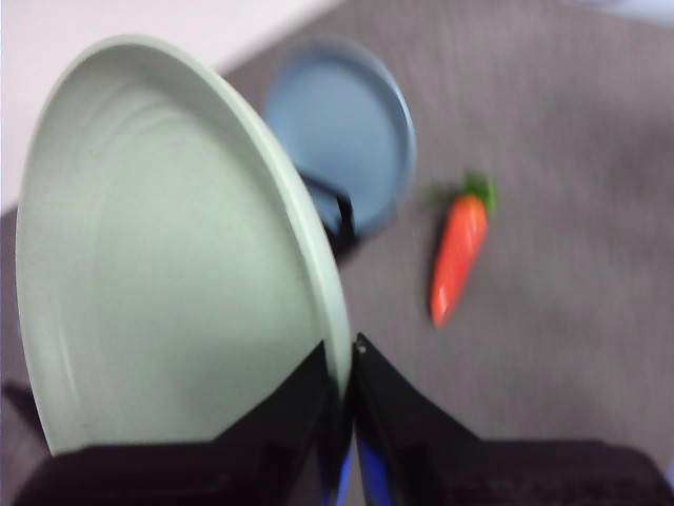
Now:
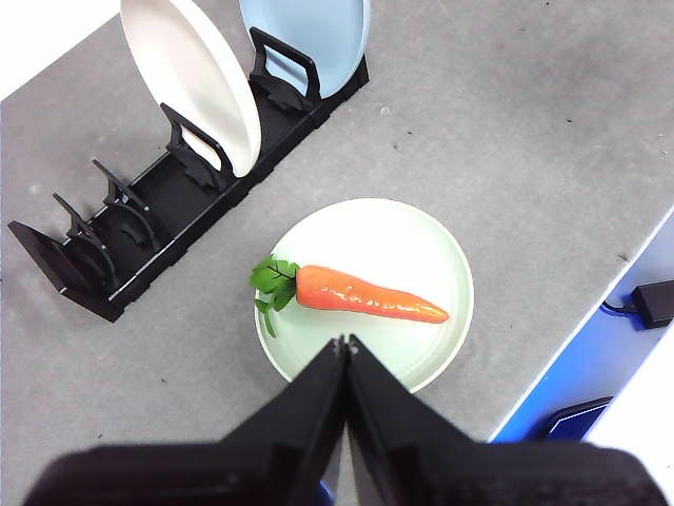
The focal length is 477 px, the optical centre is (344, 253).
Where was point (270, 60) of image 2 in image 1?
hidden
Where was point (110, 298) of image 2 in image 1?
hidden
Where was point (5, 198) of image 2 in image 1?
out of view
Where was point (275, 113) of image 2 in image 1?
hidden
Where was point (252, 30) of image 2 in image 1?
hidden
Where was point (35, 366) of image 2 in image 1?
out of view
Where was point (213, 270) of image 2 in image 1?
hidden
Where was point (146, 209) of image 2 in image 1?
hidden
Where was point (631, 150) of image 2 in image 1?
out of view
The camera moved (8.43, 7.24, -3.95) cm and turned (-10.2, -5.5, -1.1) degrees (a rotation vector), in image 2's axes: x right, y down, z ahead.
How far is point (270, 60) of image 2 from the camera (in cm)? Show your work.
Same point in image 1: hidden, so can't triangulate
Estimated depth ≈ 58.1 cm
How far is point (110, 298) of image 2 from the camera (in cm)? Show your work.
Same point in image 1: hidden, so can't triangulate
Estimated depth ≈ 48.8 cm
